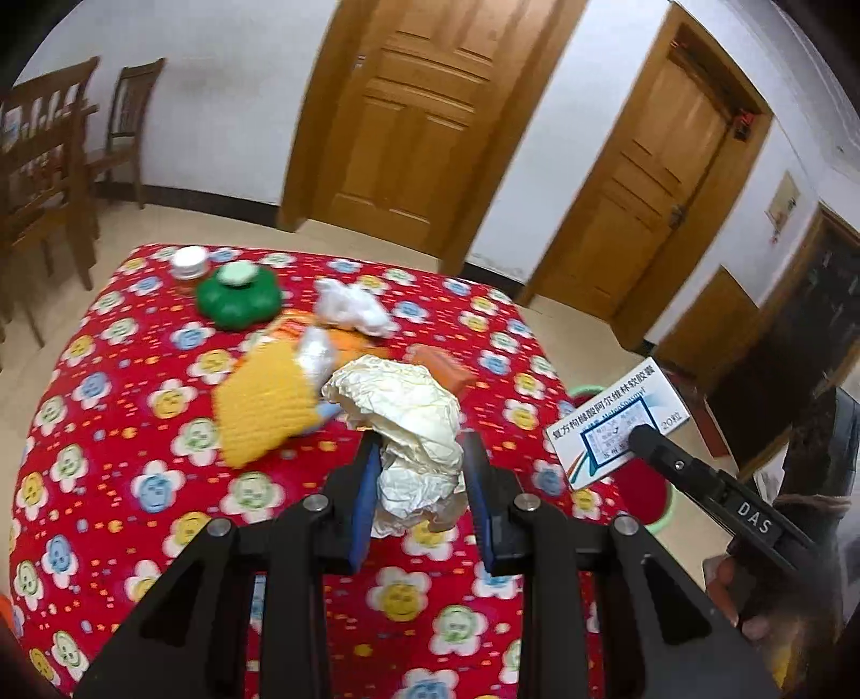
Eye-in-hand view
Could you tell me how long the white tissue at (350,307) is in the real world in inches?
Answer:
2.8
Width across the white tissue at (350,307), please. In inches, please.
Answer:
1.6
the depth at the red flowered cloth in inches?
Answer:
6.0
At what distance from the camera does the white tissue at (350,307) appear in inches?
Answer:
11.7
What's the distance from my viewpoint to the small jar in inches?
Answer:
10.2
